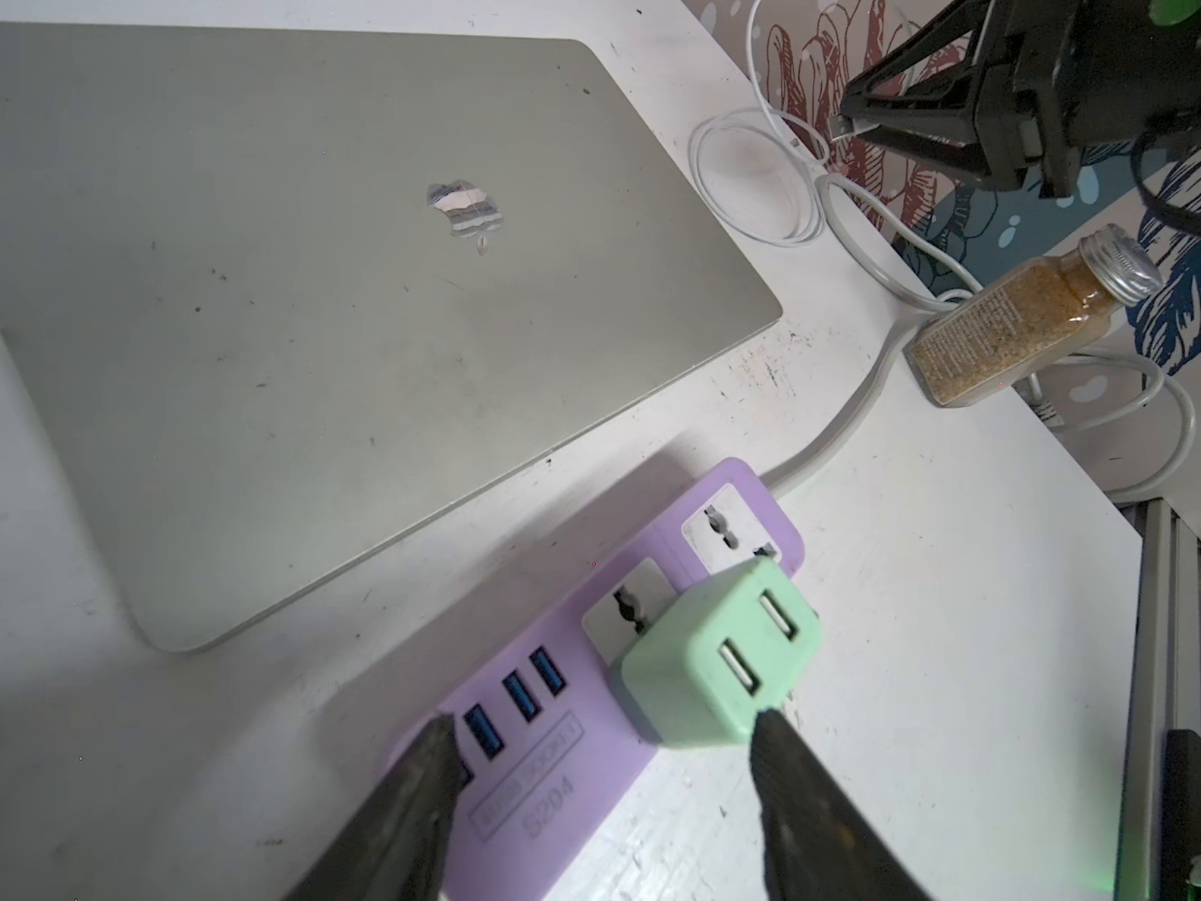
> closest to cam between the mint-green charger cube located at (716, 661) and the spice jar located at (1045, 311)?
The mint-green charger cube
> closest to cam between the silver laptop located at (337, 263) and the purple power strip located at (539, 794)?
The purple power strip
